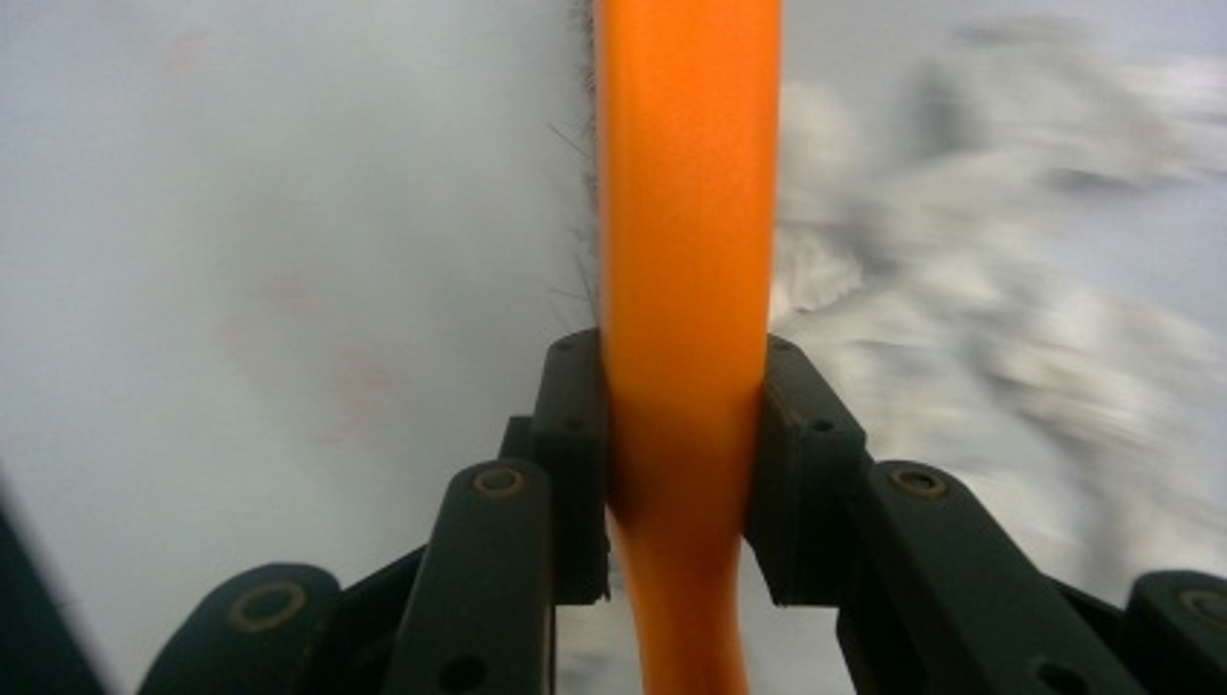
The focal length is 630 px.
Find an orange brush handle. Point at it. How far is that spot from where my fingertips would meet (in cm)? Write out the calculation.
Where the fingertips would meet: at (662, 383), depth ≈ 11.2 cm
Orange brush handle: at (687, 50), depth ≈ 7.4 cm
Ahead = object depth - fingertip depth = 7.4 - 11.2 = -3.8 cm
Right of the fingertips ≈ 0.0 cm
Down from the fingertips ≈ -4.1 cm
Distance = sqrt(ahead^2 + right^2 + down^2) = sqrt((-3.8)^2 + 0.0^2 + (-4.1)^2) = 5.6 cm
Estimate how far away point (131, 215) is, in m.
0.176
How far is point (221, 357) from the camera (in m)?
0.172
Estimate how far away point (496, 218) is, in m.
0.163
